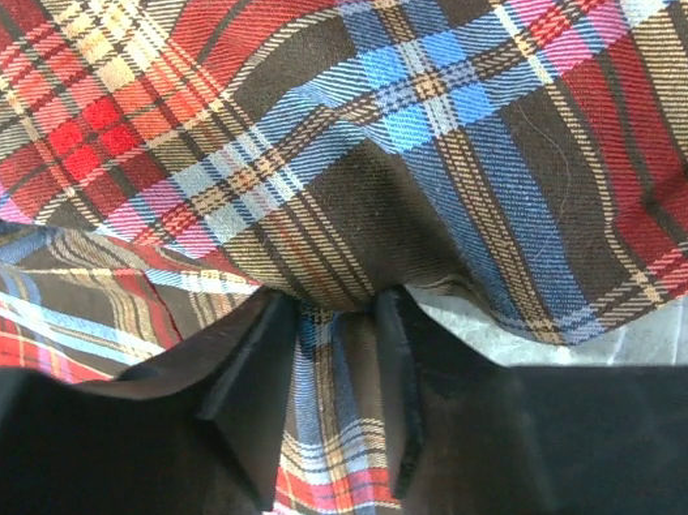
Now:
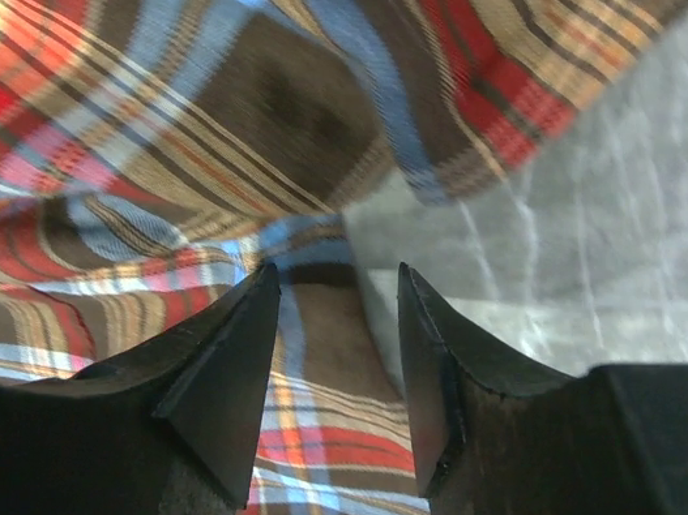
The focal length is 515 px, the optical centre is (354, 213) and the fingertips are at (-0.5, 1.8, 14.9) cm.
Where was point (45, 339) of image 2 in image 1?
[137, 329]
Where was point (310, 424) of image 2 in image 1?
[360, 467]
